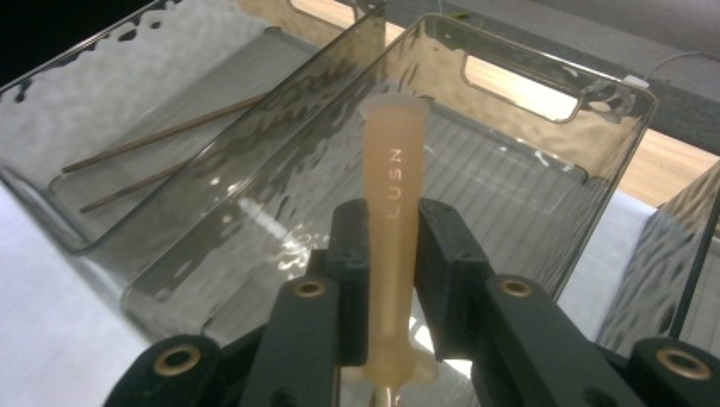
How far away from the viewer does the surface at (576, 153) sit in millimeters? roughly 265 mm
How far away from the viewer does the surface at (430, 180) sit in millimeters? roughly 276 mm
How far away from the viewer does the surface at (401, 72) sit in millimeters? roughly 275 mm
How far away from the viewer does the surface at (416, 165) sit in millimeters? roughly 88 mm
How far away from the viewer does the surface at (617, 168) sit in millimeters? roughly 188 mm
